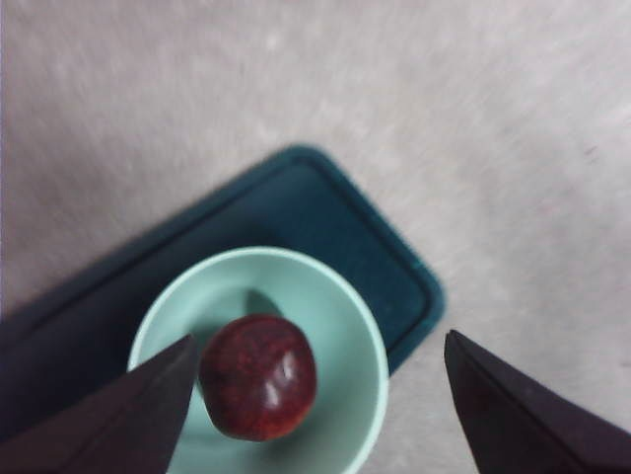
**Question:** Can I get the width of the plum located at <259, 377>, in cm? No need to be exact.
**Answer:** 6 cm

